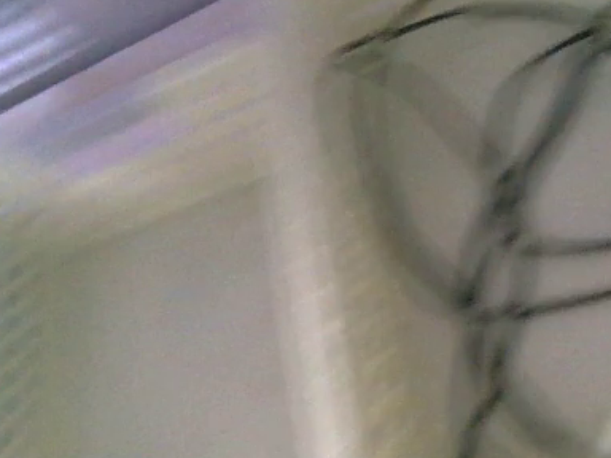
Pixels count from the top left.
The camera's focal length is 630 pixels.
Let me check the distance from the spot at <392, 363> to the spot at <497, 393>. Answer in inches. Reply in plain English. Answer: Approximately 1.9 in.
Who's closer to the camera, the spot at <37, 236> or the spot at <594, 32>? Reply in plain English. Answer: The spot at <594, 32>, by the look of it.
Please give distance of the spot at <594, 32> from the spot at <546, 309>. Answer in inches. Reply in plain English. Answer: The distance is about 5.1 in.
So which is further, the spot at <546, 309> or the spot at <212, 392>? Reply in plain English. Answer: The spot at <212, 392> sits farther back.
